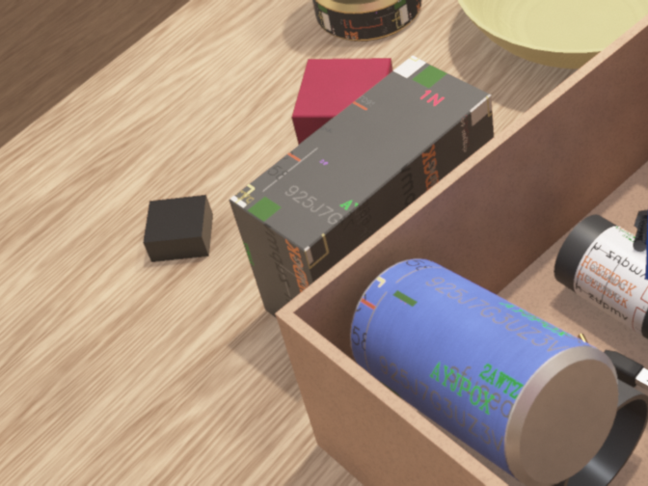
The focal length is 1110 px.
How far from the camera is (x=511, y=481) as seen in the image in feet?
1.913

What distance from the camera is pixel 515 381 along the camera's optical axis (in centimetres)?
45.6

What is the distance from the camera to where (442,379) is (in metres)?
0.487

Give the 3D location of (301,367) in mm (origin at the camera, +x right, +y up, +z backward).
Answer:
(-11, -62, -555)

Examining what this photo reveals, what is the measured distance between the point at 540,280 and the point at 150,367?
0.242 m

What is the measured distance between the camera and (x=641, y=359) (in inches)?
24.39

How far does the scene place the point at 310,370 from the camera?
54.5 centimetres

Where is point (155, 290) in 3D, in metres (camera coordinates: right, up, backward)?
(-0.108, -0.031, -0.719)

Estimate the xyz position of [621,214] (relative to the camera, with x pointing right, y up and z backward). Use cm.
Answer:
(18.7, 1.8, -69.2)

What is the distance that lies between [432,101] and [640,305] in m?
0.165

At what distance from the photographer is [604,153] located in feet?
2.202

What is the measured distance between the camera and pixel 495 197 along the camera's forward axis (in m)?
0.608

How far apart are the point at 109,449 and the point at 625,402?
29.5 cm

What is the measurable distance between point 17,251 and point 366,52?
0.296 metres

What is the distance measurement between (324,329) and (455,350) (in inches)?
3.67

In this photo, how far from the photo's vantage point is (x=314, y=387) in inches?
21.95

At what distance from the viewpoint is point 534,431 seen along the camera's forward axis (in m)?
0.457
